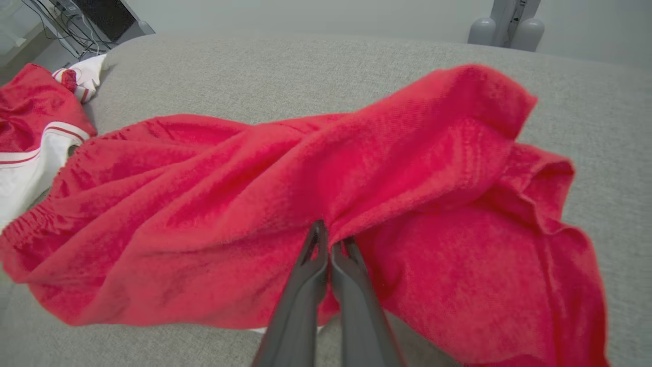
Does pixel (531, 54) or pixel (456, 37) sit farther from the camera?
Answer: pixel (456, 37)
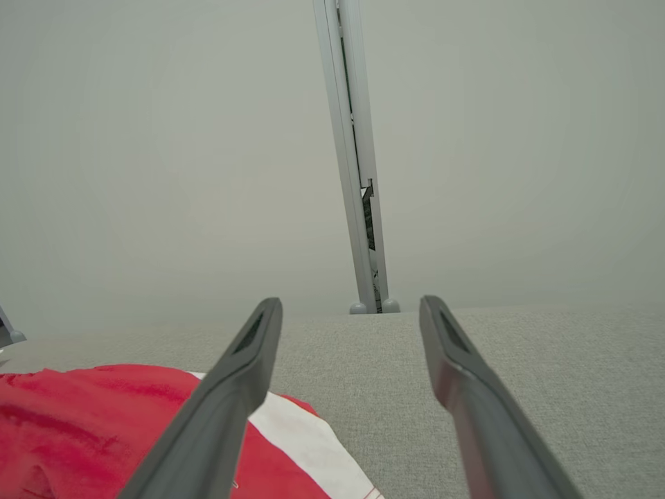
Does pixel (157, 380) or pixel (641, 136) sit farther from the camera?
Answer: pixel (641, 136)
